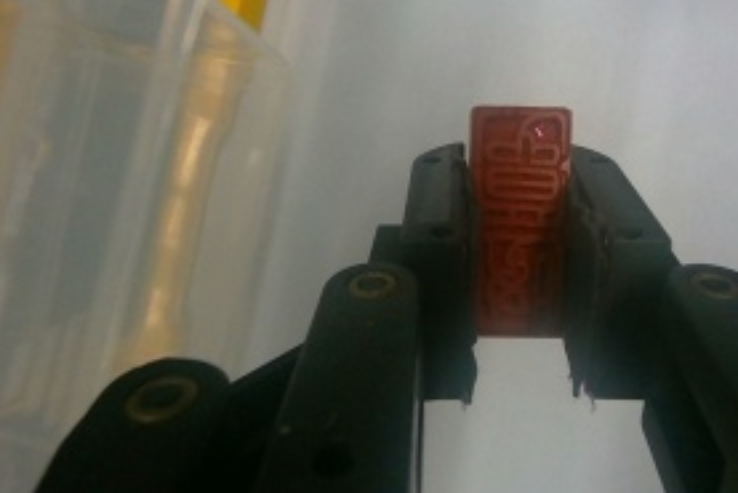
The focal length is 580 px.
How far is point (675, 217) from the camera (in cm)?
24.5
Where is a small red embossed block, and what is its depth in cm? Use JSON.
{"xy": [520, 134], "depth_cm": 8.7}
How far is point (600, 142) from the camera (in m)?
0.251
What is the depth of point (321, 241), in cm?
26.1
